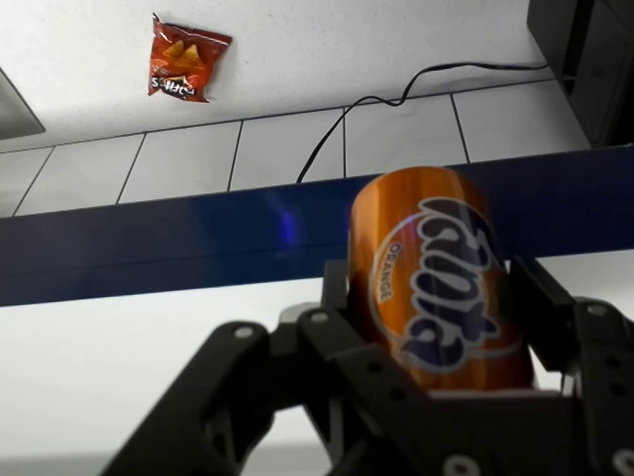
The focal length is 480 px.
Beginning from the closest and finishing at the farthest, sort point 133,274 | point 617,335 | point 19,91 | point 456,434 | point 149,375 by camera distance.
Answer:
1. point 456,434
2. point 617,335
3. point 133,274
4. point 149,375
5. point 19,91

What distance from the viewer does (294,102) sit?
91.7 centimetres

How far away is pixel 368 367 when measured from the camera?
0.319 ft

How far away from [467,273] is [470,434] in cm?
6.4

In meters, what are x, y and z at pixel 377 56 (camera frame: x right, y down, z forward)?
(0.105, -0.315, 0.837)

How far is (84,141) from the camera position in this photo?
3.333 ft

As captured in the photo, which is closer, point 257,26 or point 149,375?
point 149,375

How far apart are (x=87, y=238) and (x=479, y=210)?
0.23 meters

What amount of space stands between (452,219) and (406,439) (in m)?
0.09

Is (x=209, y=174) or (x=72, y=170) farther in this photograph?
(x=72, y=170)

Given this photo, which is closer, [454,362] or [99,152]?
[454,362]

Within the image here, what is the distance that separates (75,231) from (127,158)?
0.69m

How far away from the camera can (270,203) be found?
0.28 meters

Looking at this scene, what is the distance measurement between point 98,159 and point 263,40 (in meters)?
0.39

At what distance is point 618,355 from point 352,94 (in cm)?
84.9

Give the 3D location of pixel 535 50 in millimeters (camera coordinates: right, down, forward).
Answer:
(371, -319, 808)

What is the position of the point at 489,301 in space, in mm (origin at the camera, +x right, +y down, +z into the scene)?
(48, 18, 132)

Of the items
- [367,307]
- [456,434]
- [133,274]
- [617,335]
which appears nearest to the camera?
[456,434]

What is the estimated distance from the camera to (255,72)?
875mm

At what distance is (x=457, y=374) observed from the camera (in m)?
0.12

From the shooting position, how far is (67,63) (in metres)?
0.89

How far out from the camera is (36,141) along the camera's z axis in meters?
1.02

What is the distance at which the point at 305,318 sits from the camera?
0.13 meters
